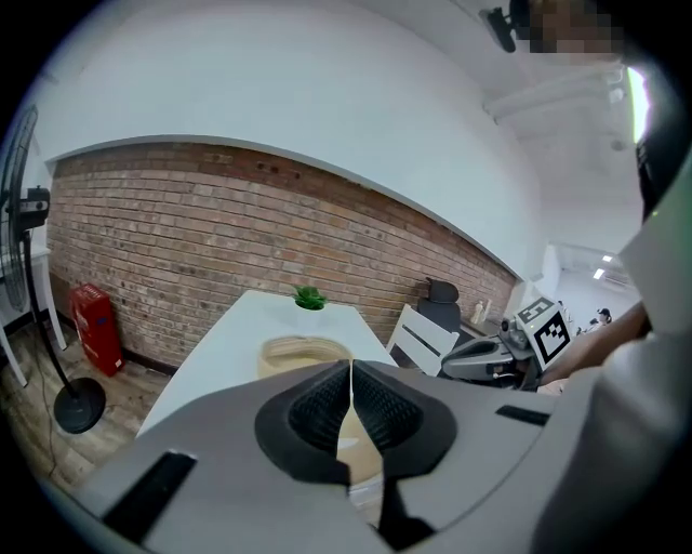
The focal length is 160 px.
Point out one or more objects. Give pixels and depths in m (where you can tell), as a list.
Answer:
- box (307,352): 0.400 m
- lid (361,453)

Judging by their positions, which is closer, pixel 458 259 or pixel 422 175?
pixel 422 175

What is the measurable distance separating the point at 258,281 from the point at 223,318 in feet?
1.12

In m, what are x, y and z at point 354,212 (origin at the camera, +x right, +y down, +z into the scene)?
(0.030, -0.371, 0.876)

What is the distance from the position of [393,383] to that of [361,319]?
0.76m

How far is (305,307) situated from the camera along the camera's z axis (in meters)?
0.55

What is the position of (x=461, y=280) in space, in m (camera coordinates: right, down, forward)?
(1.021, 0.019, 1.317)

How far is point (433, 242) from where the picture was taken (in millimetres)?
1105

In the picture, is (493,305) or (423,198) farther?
(493,305)

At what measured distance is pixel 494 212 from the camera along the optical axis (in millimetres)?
1096

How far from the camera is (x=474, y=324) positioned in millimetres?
1269

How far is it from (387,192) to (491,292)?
180.5cm

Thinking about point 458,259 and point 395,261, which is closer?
point 395,261

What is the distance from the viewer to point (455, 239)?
3.860 feet

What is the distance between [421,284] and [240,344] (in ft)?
3.76

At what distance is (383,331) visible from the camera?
3.748 feet

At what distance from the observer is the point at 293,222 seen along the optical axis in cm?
78.9

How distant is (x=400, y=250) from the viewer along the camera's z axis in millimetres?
1029
